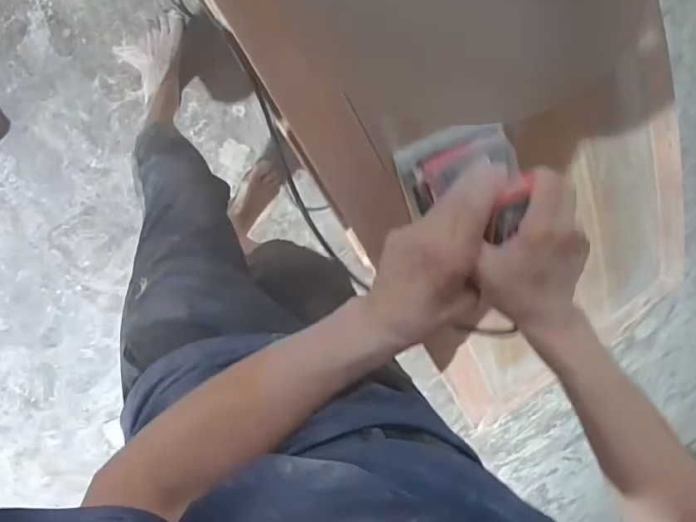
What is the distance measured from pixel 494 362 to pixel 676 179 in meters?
0.383

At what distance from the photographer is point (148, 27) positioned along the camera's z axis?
91.0 cm

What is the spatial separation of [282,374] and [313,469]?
0.103 m

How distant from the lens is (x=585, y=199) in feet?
1.918

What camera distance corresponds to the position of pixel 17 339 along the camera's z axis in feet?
3.823

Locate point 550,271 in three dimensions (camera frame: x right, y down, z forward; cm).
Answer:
(16.1, 0.8, 38.7)

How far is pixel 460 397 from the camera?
2.365 ft

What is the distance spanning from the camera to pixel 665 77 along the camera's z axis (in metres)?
0.522

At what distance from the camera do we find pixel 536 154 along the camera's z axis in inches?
20.64

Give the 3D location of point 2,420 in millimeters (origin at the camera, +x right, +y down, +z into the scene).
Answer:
(-1076, 476, 1257)

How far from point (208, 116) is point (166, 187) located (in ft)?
1.689

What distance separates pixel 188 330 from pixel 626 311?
2.157ft

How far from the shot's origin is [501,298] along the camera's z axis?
0.407m

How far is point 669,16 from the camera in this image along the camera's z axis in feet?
4.081

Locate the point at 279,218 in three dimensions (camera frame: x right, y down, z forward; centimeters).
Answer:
(-17.4, -10.8, 129.2)

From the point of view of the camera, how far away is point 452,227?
15.66 inches

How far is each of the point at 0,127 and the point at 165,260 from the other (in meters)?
0.747
